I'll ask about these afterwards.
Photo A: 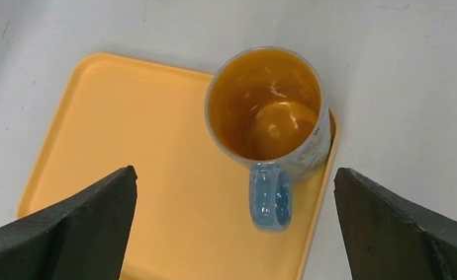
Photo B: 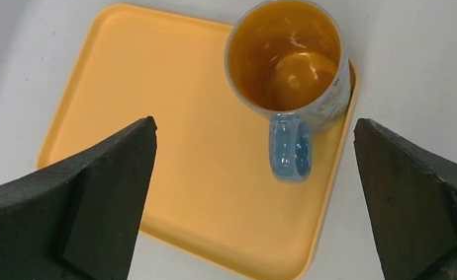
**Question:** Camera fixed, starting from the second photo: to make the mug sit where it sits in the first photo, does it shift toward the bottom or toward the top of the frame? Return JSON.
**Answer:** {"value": "toward the bottom"}

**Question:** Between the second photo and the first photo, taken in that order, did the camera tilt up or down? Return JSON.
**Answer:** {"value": "up"}

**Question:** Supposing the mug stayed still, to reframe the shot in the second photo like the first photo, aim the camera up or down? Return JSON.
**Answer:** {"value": "up"}

